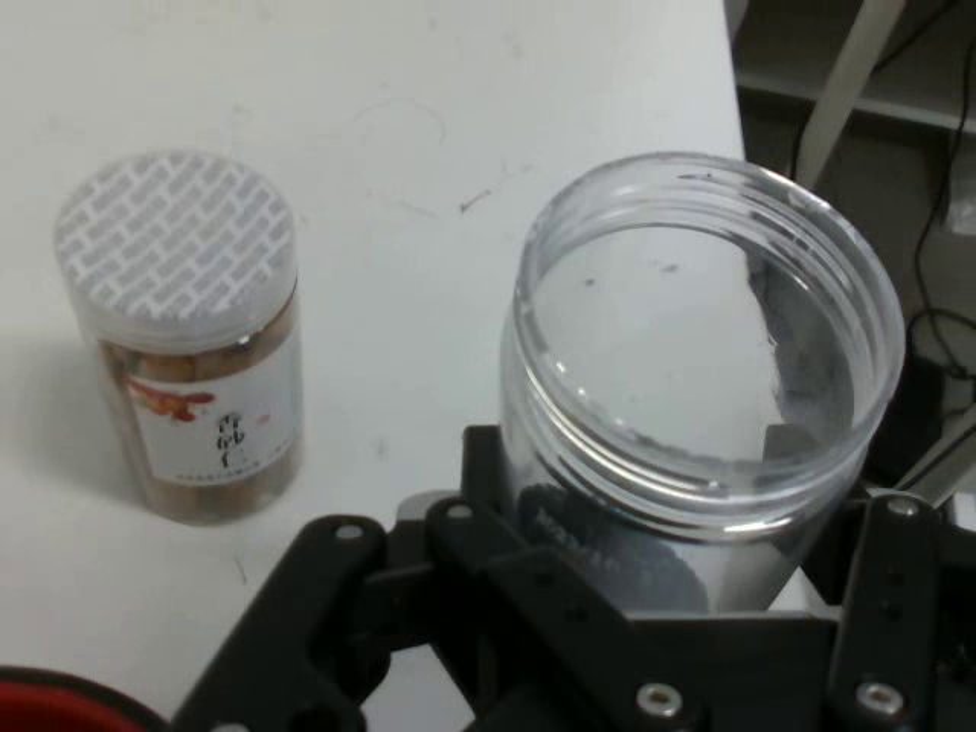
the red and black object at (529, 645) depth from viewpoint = 107mm
